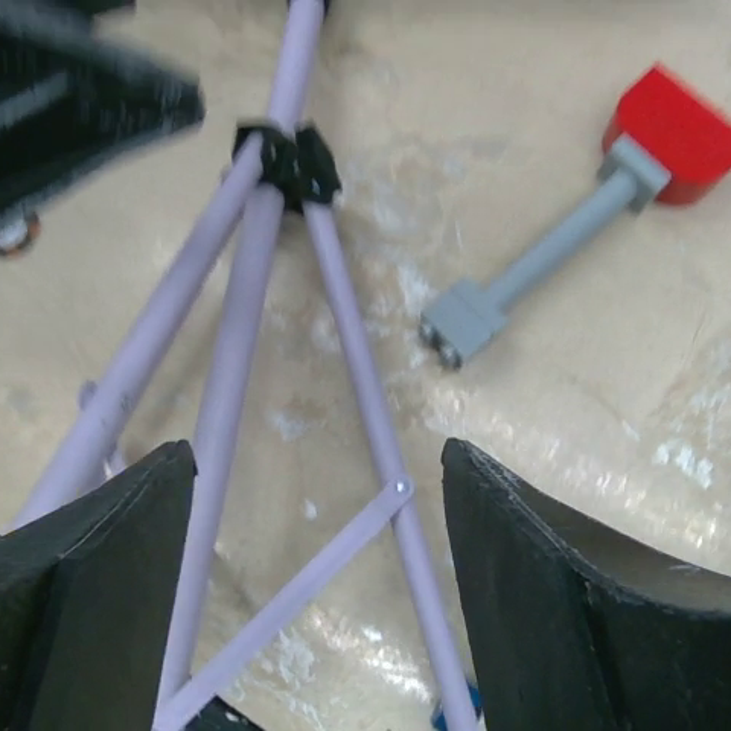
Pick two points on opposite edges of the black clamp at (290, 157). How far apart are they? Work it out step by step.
Actual span ≈ 4.9 cm
Edges: (258, 123), (331, 200)
Span in pixels = sqrt((331 - 258)^2 + (200 - 123)^2) = 106 px
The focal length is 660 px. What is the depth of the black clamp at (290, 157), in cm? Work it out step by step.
Depth = focal length * actual span / span in pixels = 660 * 4.9 / 106 = 30.5 cm
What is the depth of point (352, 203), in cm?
37.7
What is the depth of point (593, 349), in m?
0.341
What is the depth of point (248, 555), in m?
0.353
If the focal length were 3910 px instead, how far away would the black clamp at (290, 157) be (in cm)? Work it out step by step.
Depth = focal length * actual span / span in pixels = 3910 * 4.9 / 106 = 180.7 cm
